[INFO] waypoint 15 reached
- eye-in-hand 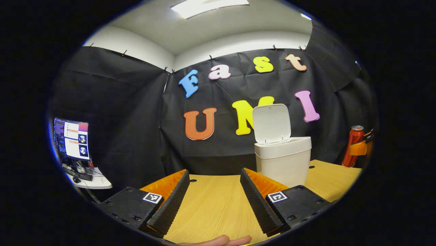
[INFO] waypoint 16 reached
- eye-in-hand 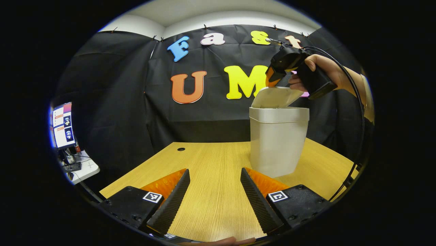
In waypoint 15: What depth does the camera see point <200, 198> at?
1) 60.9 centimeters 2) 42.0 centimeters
2
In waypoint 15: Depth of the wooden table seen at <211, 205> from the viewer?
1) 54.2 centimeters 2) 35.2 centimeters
2
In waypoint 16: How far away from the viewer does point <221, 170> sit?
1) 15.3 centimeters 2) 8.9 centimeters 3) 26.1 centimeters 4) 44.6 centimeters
4
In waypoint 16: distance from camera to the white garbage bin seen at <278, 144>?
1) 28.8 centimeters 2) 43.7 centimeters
1
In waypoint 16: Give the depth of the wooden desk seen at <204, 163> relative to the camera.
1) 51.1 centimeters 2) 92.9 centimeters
1
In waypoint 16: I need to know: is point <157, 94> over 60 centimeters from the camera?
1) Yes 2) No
1
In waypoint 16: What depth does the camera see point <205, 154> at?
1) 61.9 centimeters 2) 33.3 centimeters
1
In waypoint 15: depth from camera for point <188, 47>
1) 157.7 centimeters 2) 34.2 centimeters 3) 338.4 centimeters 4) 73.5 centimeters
1
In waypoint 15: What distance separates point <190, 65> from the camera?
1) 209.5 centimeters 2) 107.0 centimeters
2
